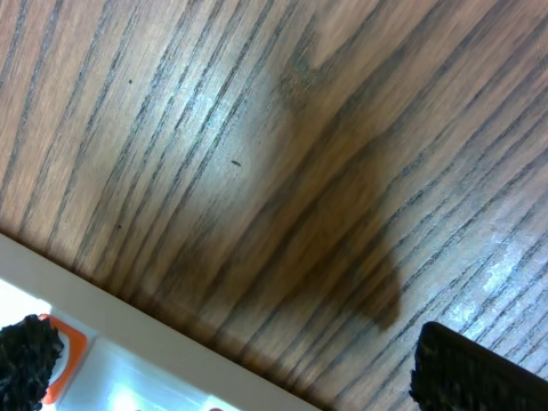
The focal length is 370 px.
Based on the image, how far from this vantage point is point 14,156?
0.339 feet

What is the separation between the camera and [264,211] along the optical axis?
0.104 meters

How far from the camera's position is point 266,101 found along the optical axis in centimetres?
9.7

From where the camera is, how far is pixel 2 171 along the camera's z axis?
0.105 meters

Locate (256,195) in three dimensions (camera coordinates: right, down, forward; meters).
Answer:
(-0.005, -0.003, 0.103)

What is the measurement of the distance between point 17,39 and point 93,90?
0.082 ft

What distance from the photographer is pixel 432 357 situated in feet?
0.305

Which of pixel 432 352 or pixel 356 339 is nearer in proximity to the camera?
pixel 432 352

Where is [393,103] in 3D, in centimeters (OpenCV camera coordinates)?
(3.0, -2.6, 9.6)

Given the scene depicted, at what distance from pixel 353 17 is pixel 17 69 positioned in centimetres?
9.1

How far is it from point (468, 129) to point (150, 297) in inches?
3.98

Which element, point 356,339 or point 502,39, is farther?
point 356,339

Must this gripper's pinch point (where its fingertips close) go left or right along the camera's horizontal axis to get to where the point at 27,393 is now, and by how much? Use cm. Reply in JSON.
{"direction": "left", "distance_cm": 4.7}

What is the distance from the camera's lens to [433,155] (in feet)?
0.326

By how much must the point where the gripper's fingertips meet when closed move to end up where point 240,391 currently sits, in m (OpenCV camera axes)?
(-0.001, 0.019, 0.012)

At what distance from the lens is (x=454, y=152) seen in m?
0.099

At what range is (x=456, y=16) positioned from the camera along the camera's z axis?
9.1cm

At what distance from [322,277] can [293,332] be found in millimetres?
20

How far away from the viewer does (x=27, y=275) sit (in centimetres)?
10.0

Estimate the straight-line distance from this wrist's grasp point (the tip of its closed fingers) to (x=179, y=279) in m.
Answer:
0.028

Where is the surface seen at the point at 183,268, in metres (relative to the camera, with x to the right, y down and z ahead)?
(-0.028, 0.019, 0.110)

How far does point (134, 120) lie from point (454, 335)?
96mm

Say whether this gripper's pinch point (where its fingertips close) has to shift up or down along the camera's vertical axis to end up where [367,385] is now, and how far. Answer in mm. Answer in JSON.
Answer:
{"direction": "down", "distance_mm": 21}

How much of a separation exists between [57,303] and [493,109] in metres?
0.125
